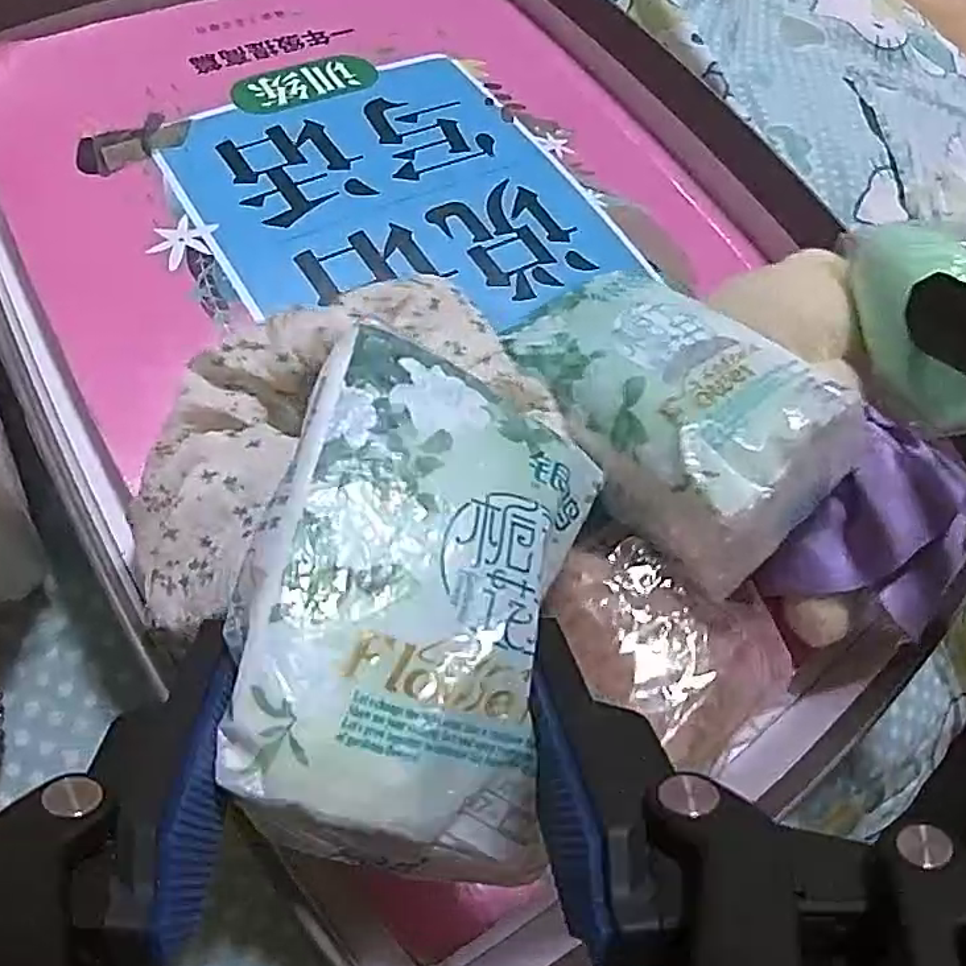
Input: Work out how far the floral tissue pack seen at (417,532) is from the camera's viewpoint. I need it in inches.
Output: It's roughly 4.2 inches from the lens.
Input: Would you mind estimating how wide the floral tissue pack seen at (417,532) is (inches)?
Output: Just about 1.6 inches.
